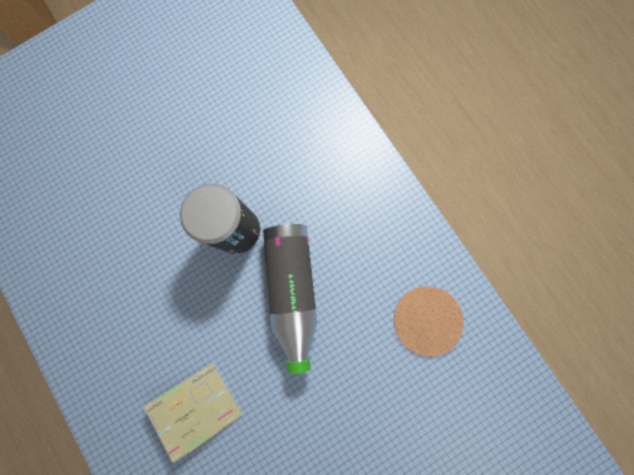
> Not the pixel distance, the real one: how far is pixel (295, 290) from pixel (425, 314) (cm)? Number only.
17.6
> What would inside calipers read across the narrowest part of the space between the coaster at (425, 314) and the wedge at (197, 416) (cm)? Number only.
22.6
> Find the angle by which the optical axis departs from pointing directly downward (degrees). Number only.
8
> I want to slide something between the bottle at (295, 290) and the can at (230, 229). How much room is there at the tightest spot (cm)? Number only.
0.8
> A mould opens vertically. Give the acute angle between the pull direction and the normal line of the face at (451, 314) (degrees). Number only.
0
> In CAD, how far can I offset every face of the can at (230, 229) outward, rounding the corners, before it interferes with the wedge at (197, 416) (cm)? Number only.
14.6
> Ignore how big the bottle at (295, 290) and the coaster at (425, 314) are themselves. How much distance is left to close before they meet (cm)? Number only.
10.2
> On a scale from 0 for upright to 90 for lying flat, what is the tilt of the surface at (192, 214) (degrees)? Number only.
90
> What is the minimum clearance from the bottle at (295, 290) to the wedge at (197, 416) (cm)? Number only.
8.8
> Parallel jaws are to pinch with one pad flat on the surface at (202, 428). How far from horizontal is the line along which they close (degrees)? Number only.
74
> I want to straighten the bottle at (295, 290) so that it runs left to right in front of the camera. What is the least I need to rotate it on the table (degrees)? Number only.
84
